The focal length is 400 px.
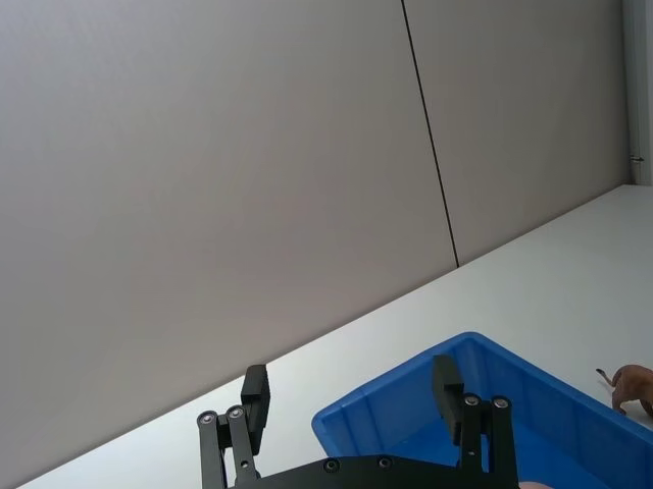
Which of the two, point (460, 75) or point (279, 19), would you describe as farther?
point (460, 75)

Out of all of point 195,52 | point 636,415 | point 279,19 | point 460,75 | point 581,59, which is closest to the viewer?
point 636,415

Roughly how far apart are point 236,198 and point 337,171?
0.476ft

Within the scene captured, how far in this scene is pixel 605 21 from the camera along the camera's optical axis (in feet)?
2.28

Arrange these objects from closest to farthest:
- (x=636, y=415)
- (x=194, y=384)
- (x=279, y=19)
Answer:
(x=636, y=415), (x=279, y=19), (x=194, y=384)

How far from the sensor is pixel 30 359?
1.474 feet

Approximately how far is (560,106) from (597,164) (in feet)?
0.50

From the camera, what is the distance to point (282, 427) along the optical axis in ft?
1.43

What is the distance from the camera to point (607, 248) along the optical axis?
1.932 ft

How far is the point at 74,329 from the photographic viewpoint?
462 millimetres

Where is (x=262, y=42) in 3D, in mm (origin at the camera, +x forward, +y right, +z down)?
(495, -81, -243)

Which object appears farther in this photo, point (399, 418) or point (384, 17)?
point (384, 17)

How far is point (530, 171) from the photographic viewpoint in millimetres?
698

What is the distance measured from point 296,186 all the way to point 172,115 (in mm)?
174

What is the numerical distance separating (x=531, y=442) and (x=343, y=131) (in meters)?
0.42

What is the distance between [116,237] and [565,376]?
503 millimetres

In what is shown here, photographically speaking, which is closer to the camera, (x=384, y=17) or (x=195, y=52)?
(x=195, y=52)

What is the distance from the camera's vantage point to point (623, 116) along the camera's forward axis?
755 millimetres

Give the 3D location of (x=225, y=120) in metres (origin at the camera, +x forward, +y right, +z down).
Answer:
(0.493, -0.125, -0.145)

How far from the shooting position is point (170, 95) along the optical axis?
464 mm

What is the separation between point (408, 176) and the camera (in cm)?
60.9

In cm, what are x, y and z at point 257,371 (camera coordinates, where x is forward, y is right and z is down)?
(17.7, -3.1, 5.9)

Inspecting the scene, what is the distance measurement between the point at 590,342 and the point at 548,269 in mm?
179
